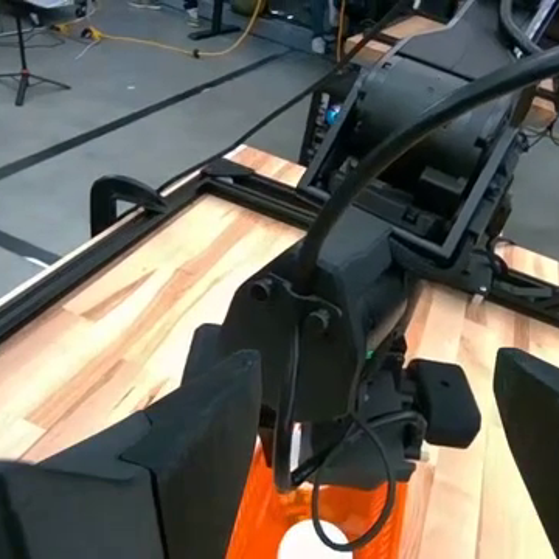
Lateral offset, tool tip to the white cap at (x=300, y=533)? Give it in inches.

left by 1.3 in

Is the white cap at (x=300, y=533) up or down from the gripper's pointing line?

down

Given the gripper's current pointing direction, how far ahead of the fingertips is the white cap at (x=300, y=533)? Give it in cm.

14.1 cm

